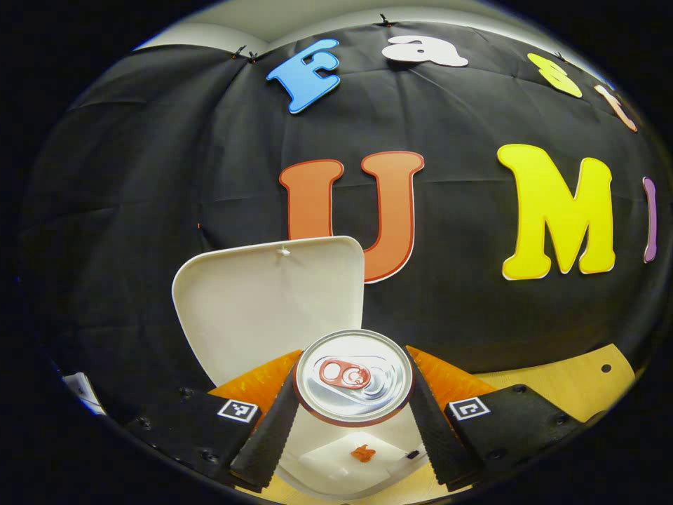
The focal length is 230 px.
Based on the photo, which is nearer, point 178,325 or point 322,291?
point 322,291

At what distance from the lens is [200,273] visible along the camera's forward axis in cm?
13.1

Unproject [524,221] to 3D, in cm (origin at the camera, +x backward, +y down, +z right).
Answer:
(-28.2, -6.3, 31.9)

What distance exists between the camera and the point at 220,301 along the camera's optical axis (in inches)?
5.64

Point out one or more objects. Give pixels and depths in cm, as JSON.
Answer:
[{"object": "silver-topped red pop can", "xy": [354, 377], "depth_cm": 10.6}]

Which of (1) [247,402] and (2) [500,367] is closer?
(1) [247,402]

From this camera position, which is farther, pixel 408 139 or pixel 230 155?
pixel 230 155

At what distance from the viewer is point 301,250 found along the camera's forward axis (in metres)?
0.180

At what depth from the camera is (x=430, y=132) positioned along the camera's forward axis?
13.69 inches

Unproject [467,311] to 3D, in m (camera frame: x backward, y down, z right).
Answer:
(-0.356, 0.128, 0.244)

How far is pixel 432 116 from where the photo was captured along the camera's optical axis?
34.0cm

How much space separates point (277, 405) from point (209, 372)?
100 millimetres

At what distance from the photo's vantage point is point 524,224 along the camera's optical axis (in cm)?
28.2

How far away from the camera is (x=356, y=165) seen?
41.3 cm

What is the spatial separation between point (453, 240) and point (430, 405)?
34.1 centimetres

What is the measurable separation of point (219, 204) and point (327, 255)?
43.9 centimetres

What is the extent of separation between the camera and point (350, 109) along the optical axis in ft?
1.335

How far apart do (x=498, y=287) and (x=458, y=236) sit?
13.3 cm
